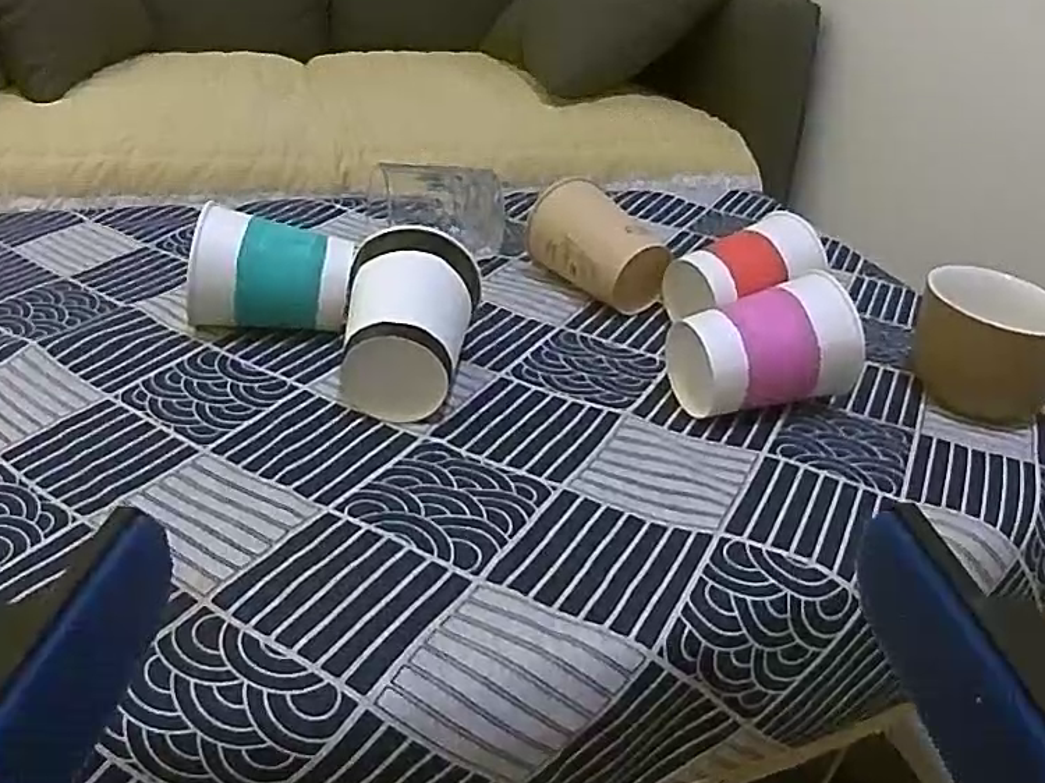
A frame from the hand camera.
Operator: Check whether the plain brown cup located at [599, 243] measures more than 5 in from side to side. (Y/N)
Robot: N.
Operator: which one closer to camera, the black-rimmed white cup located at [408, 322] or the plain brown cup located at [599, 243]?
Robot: black-rimmed white cup
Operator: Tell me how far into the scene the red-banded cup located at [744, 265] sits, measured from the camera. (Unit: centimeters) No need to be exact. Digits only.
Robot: 52
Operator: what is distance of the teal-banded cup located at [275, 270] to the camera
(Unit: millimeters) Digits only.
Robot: 472
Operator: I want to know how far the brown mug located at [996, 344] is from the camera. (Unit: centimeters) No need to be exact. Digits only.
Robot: 44
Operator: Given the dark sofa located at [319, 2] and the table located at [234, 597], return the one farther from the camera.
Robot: dark sofa
